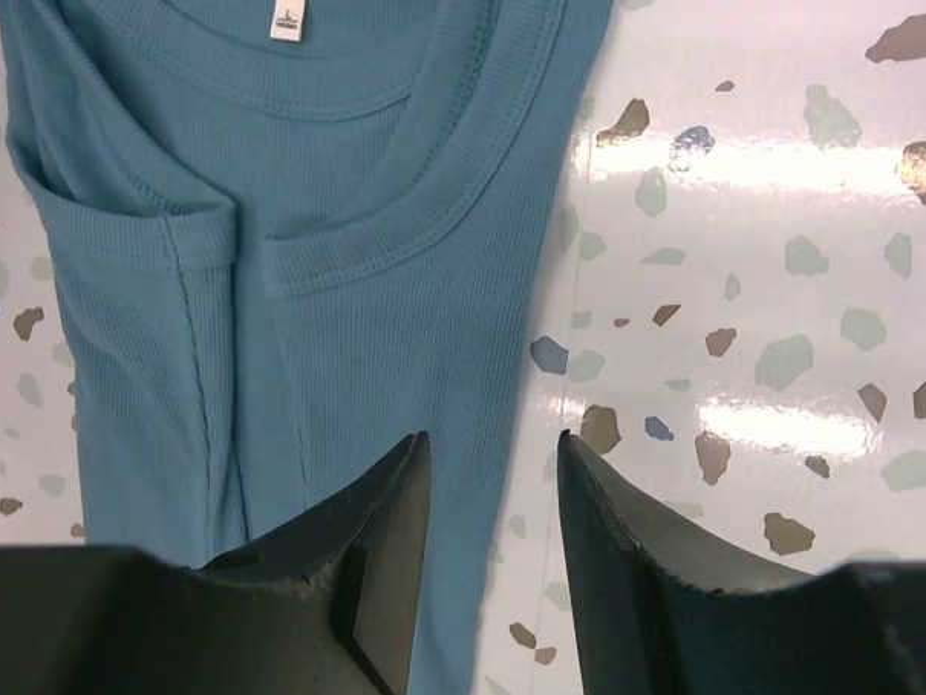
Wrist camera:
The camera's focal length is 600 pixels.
L/R of the teal cloth at (302,306) w.r.t. gripper:
left
tool tip to the teal cloth at (302,306) along axis (centimeters):
7.8
